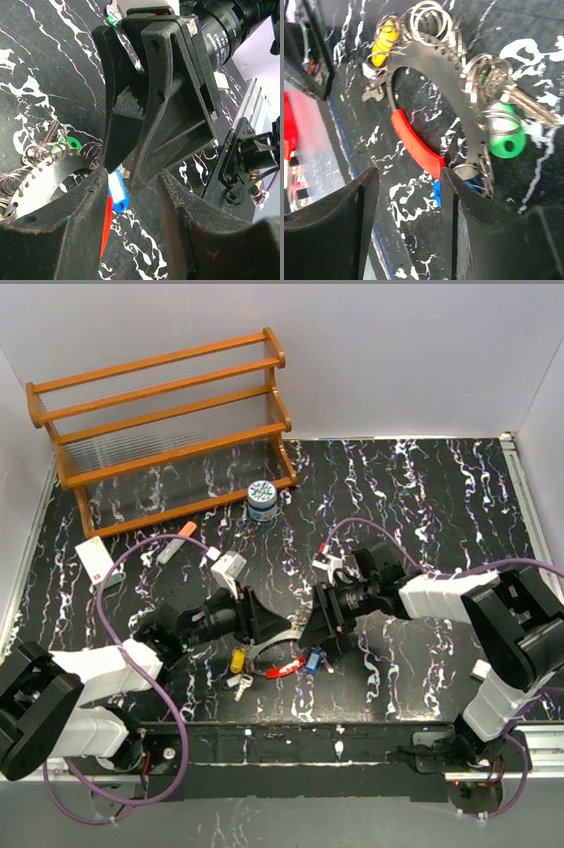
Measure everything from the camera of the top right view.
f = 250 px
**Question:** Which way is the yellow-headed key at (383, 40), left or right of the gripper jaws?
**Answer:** Confirmed: left.

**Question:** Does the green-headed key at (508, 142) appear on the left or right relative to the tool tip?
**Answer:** Right, I think.

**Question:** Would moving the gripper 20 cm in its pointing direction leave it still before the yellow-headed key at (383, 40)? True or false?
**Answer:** false

